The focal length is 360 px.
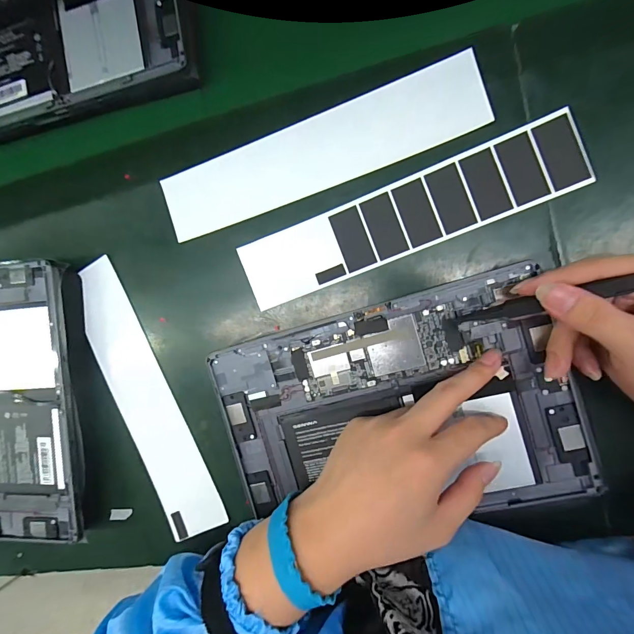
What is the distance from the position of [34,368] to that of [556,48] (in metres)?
0.55

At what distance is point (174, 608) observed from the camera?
0.23 meters

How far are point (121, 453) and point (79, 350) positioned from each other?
0.10 m

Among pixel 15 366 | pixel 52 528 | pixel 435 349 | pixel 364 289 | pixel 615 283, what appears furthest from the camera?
pixel 15 366

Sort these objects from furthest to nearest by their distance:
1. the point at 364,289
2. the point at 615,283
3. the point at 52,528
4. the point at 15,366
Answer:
the point at 15,366 > the point at 52,528 > the point at 364,289 > the point at 615,283

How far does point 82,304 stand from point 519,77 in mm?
415

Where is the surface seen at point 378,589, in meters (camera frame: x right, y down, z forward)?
(0.041, 0.183, 0.240)

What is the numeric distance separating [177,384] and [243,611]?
181mm

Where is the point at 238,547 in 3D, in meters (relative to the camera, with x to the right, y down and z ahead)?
(-0.053, 0.158, 0.244)

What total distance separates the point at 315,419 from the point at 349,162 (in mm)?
209

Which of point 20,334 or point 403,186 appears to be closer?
point 403,186

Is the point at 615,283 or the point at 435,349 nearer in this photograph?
the point at 615,283

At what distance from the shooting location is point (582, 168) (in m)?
0.26

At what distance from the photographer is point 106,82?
0.31 metres

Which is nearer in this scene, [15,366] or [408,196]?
[408,196]

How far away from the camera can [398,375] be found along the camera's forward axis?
0.27 m

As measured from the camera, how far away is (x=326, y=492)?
22.4cm

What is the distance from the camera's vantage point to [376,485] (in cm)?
20.6

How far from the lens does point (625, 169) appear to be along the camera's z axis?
0.826ft

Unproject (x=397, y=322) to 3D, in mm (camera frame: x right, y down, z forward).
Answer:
(59, 4, 265)

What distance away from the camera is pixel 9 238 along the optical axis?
36.5 cm

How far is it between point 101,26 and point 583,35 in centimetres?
38.2

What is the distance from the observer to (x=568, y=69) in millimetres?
257
